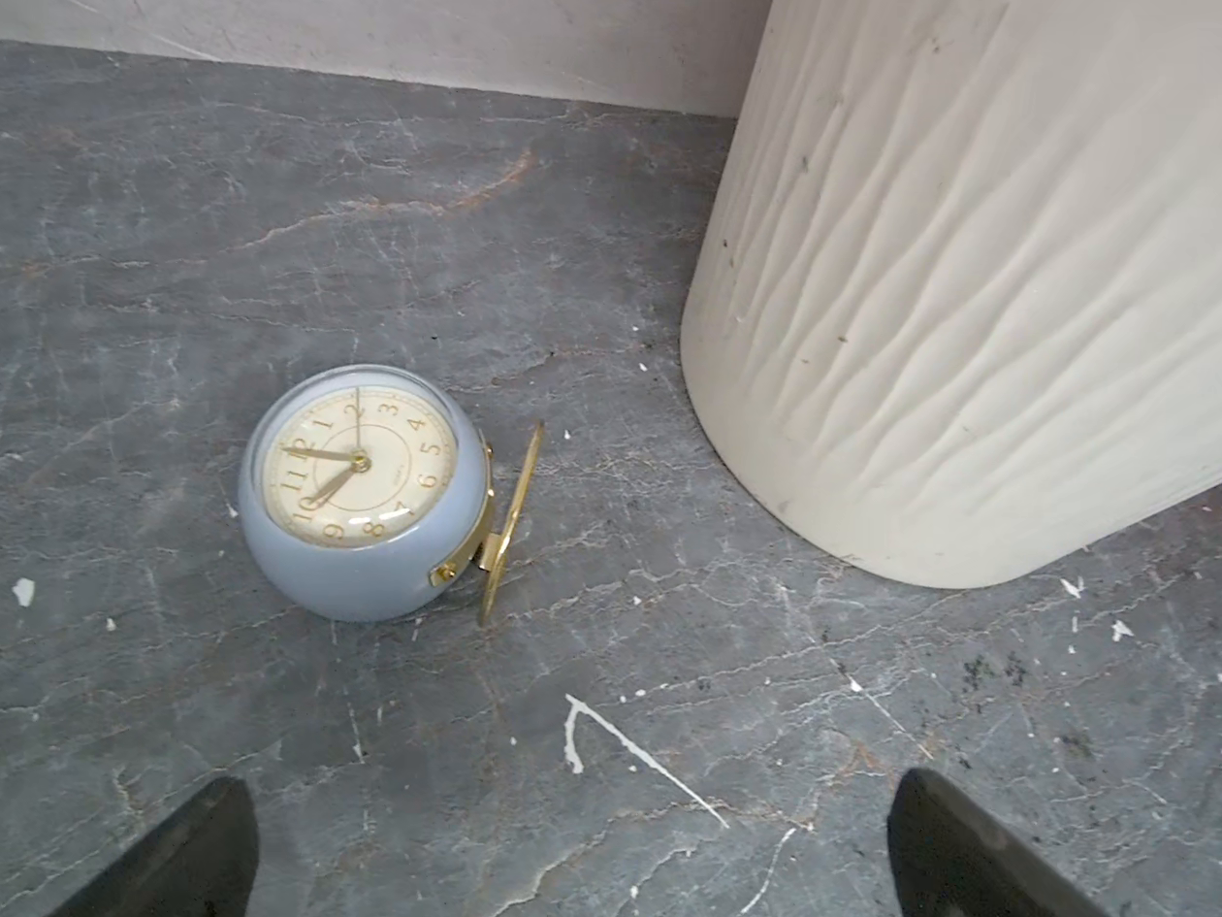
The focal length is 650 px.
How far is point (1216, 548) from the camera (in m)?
0.328
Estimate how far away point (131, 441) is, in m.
0.271
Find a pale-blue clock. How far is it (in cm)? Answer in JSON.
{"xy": [364, 502], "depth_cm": 22.3}
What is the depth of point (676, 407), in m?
0.323
